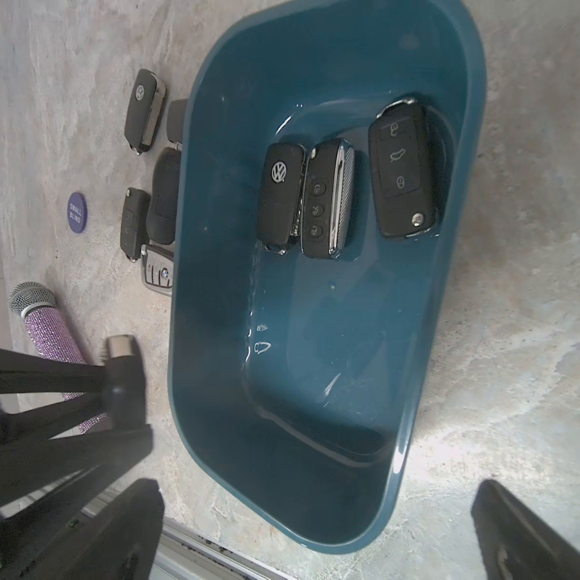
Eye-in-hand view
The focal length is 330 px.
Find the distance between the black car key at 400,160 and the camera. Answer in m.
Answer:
0.175 m.
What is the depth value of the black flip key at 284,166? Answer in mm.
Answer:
Somewhere near 216 mm.
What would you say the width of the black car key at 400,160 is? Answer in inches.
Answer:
Something like 1.2 in.
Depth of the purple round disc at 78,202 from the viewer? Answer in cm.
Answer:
Roughly 43.1 cm.
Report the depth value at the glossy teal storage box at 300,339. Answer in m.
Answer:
0.242 m or so.
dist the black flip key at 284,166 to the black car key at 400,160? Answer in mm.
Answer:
Somewhere around 80 mm.
